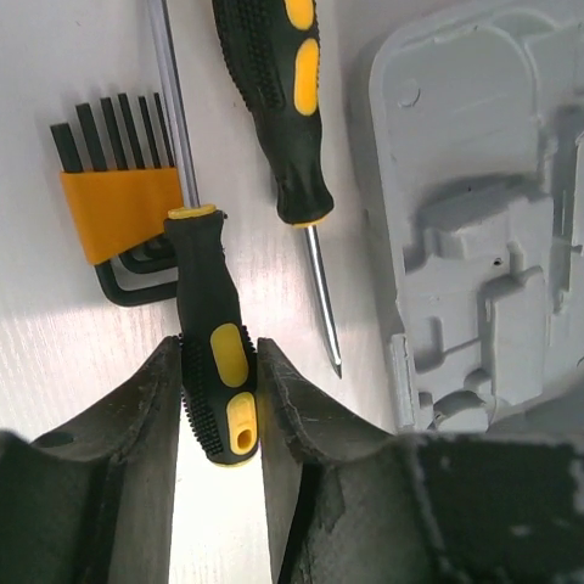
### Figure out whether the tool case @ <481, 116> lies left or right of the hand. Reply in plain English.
Right for the tool case @ <481, 116>.

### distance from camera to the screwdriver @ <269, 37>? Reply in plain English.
11.7 cm from the camera.

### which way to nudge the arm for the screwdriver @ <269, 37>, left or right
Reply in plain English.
Easy: right.

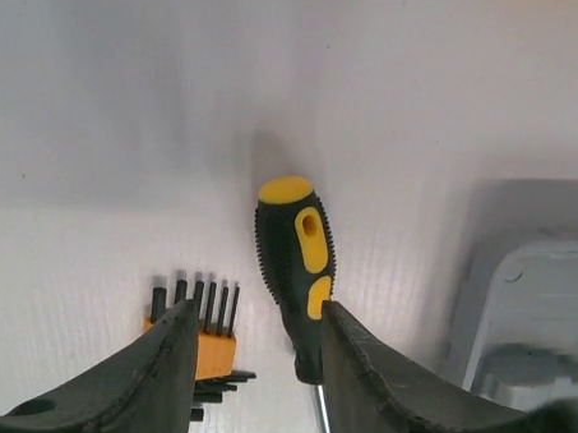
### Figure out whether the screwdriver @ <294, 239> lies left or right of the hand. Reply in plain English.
Right for the screwdriver @ <294, 239>.

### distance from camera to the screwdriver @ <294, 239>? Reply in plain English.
16.0 cm from the camera.

